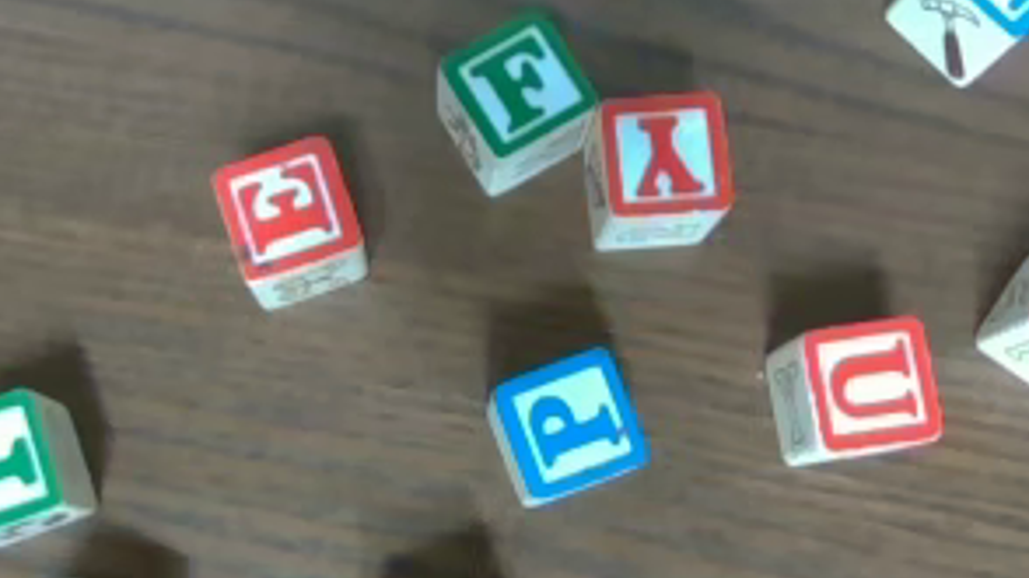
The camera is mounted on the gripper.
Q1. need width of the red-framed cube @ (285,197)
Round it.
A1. The span of the red-framed cube @ (285,197) from edge to edge is 3 cm.

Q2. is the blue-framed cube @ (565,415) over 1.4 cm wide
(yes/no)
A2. Yes.

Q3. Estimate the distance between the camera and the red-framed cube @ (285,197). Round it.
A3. By my estimate, the red-framed cube @ (285,197) is 28 cm from the camera.

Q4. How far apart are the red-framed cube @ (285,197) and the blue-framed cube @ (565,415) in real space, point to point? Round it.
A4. The vector from the red-framed cube @ (285,197) to the blue-framed cube @ (565,415) has a length of 9 cm.

